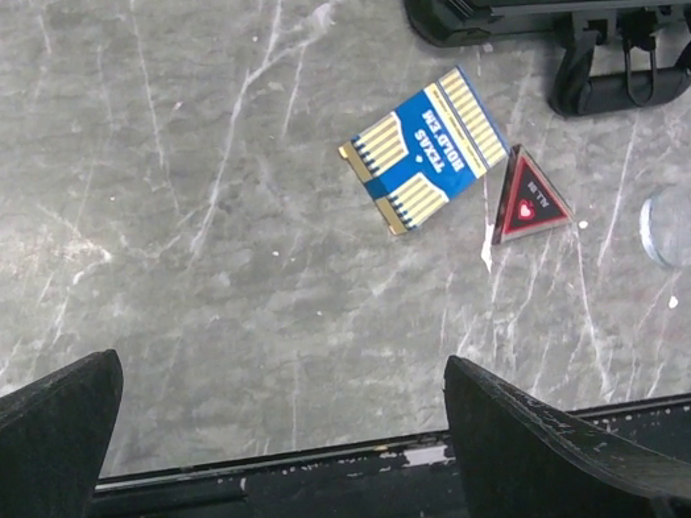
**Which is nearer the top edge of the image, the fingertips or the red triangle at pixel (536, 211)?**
The red triangle at pixel (536, 211)

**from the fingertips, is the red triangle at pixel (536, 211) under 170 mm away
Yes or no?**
No

